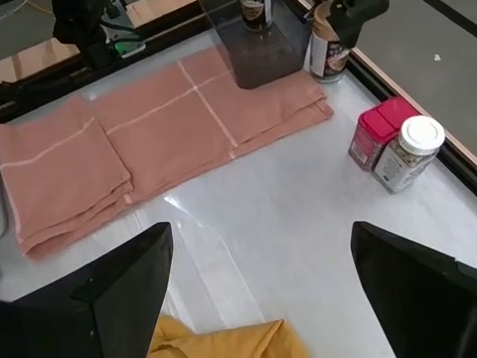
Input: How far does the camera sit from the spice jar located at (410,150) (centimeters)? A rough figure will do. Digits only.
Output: 36
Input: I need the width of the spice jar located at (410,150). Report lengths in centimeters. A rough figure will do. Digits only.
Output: 5
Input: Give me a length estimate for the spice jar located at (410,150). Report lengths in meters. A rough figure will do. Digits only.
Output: 0.11
